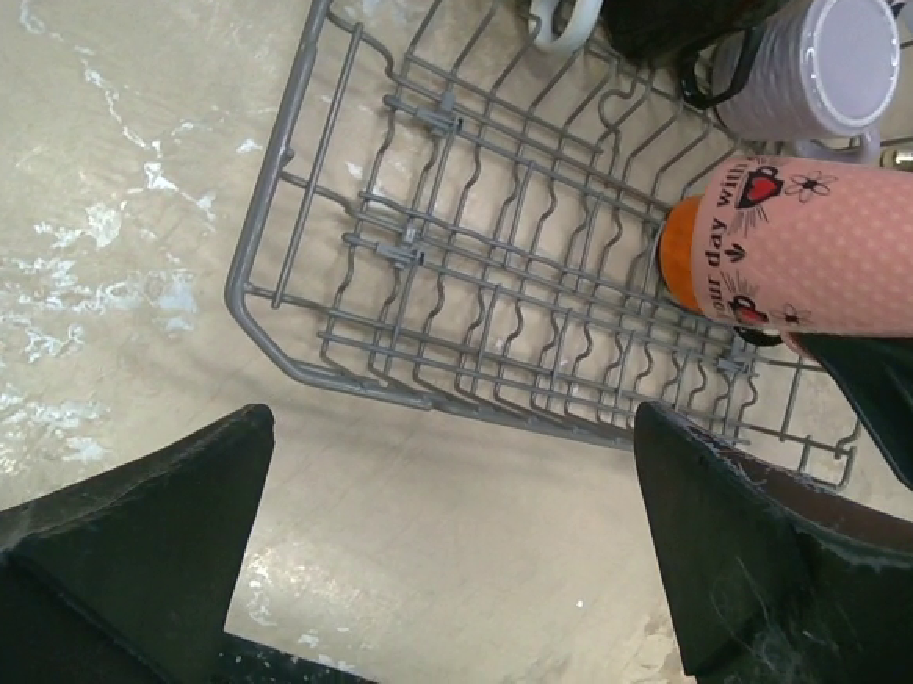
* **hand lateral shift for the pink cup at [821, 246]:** 12.2 centimetres to the right
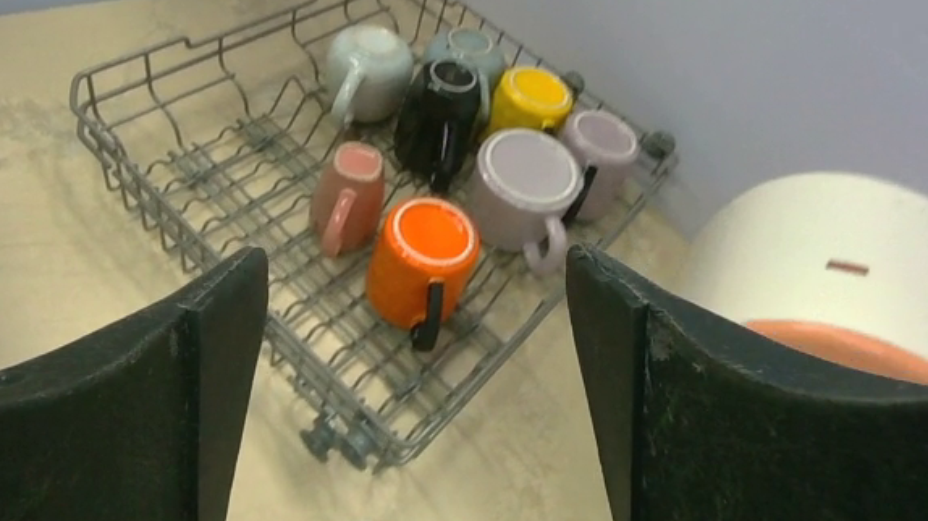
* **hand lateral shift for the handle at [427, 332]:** 0.6 centimetres to the right
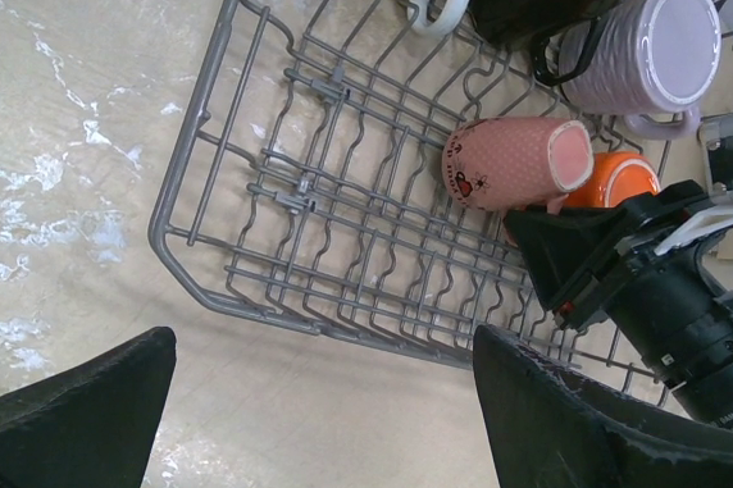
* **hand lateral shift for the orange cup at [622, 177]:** 21.2 centimetres to the right
